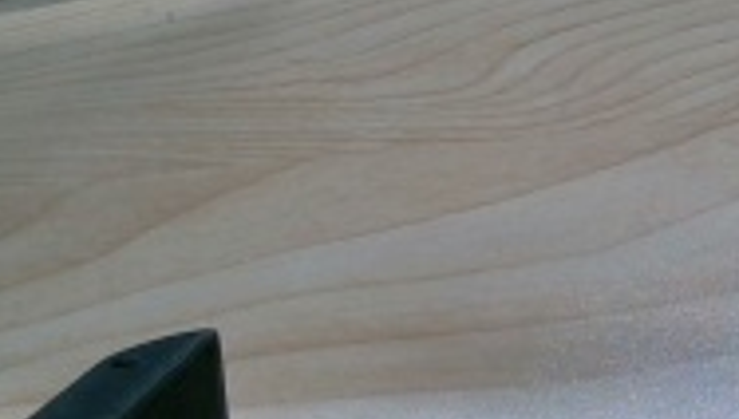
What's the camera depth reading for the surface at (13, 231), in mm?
145 mm
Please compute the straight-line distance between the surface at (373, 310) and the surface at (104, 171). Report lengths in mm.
60 mm
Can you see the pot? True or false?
False
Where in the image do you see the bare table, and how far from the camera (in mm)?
(669, 132), 108 mm
